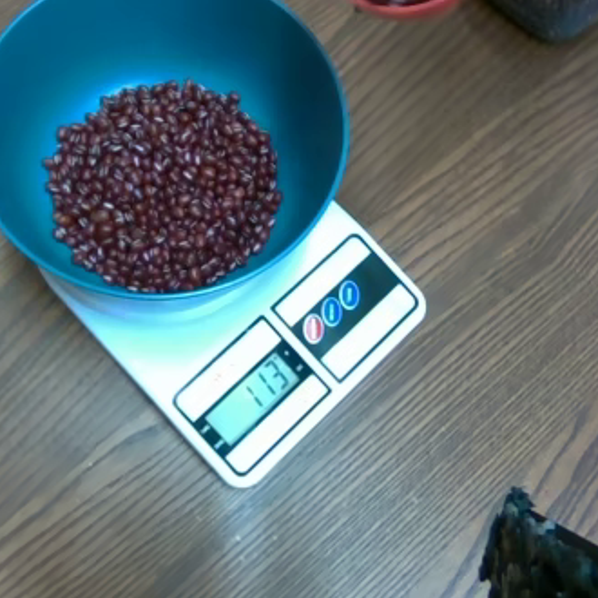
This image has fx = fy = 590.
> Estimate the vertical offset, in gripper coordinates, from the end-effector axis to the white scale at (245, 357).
In the gripper's frame, the vertical correction needed to align with the white scale at (245, 357) is 8.1 cm down.
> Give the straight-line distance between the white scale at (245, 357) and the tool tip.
The fingertips are 21.8 cm from the white scale at (245, 357).
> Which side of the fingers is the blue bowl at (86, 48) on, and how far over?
Approximately 6.6 cm left.
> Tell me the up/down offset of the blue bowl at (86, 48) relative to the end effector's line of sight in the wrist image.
Moving 6.7 cm up aligns it.
